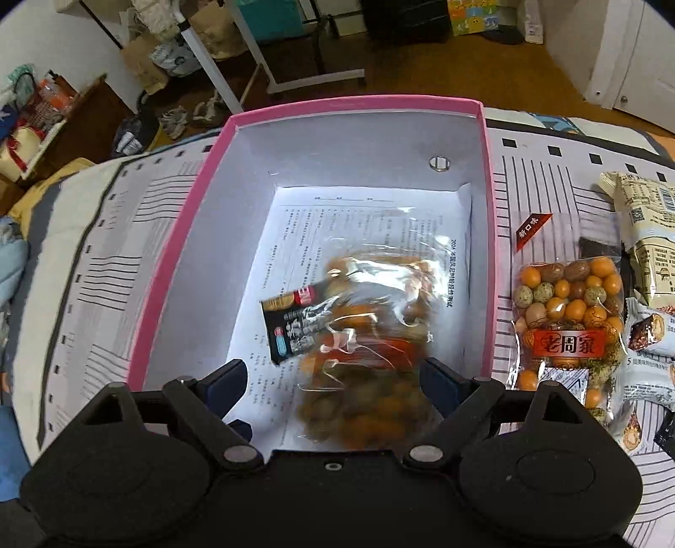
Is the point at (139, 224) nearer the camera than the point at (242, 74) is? Yes
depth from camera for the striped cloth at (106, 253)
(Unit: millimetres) About 381 millimetres
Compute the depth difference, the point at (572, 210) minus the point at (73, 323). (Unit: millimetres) About -139 millimetres
